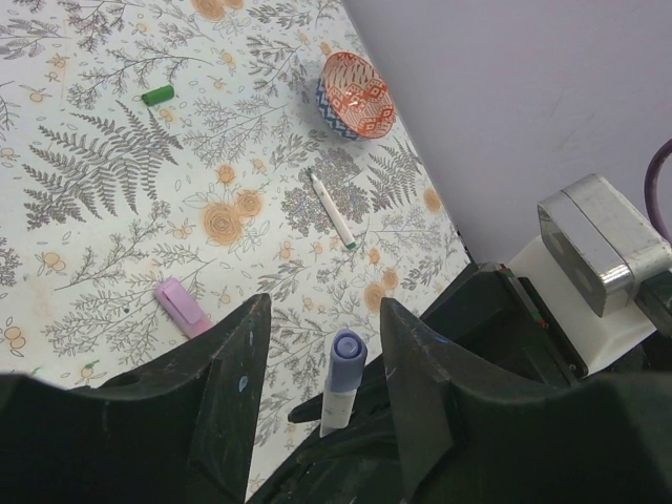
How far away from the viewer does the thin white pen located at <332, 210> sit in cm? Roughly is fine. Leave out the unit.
51

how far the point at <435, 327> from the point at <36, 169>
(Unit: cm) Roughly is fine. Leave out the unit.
33

